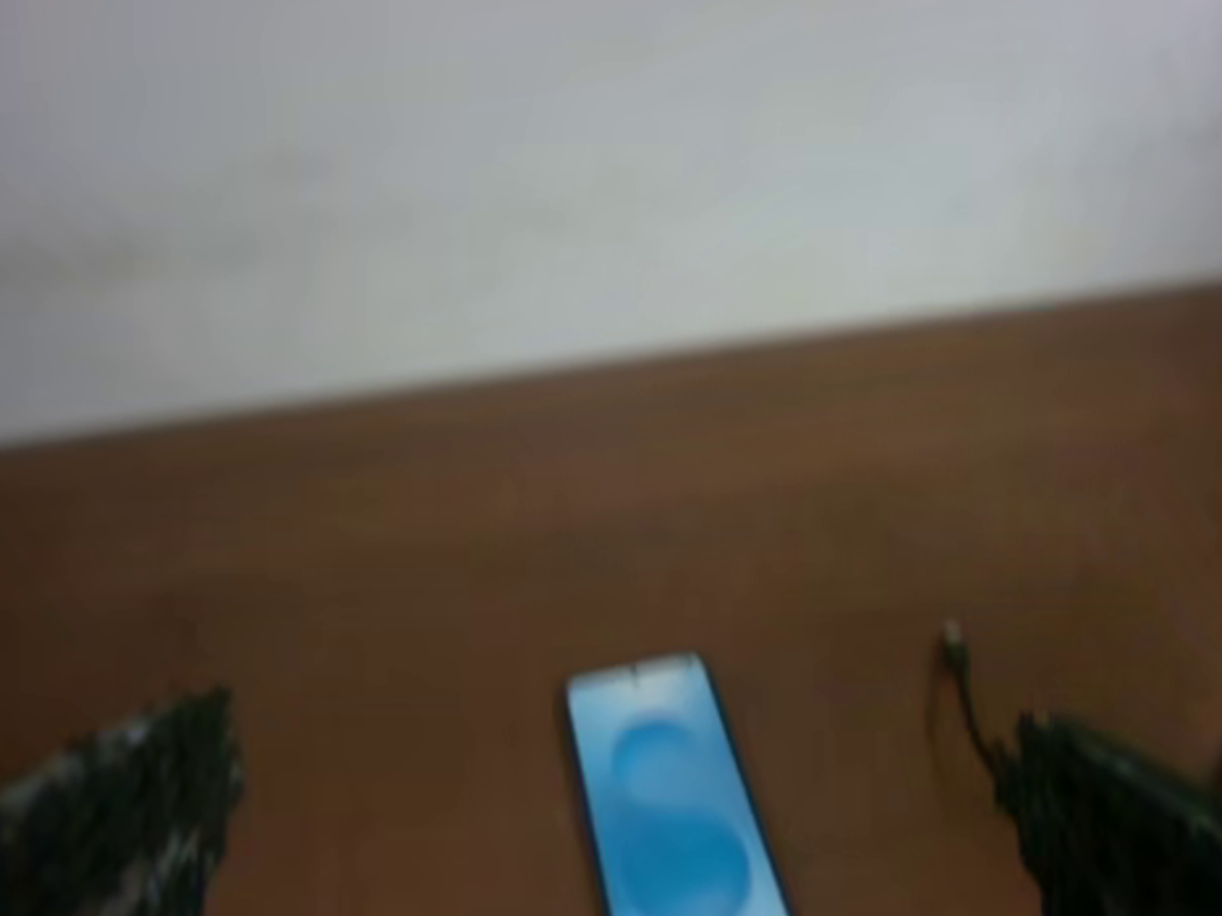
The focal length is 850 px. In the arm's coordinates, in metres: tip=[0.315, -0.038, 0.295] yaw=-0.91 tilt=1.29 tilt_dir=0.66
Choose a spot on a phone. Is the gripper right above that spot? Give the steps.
Phone: pixel (673, 823)
Where the gripper would land: below the image
Error right in the image ~ 0.013 m
Error up in the image ~ 0.123 m
Image right, in the arm's axes = (cos(yaw), sin(yaw)) = (cos(-0.91), sin(-0.91)) = (0.614, -0.790)
Image up, in the arm's axes = (-sin(yaw), cos(yaw)) = (0.790, 0.614)
Move = error right * image right + error up * image up = 0.013 * (0.614, -0.790) + 0.123 * (0.790, 0.614) = (0.105, 0.065) m
New position = tip + move = (0.315, -0.038) + (0.105, 0.065) = (0.420, 0.027) m
Distance to move = sqrt(0.105**2 + 0.065**2) = 0.123 m
Lined up (within 0.02 m)? 0.123 >= 0.02, so no
